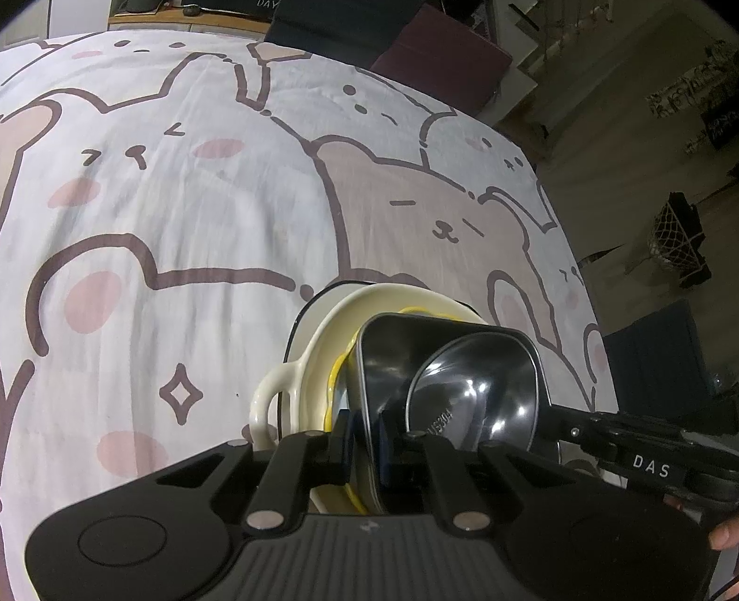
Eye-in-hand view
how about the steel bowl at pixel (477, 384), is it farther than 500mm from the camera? no
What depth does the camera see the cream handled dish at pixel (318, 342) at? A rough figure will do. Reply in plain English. The depth at the cream handled dish at pixel (318, 342) is 182mm.
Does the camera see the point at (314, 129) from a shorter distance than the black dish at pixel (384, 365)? no
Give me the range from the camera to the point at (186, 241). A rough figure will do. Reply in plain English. Seen from the camera, the point at (186, 241) lies at a depth of 237mm.
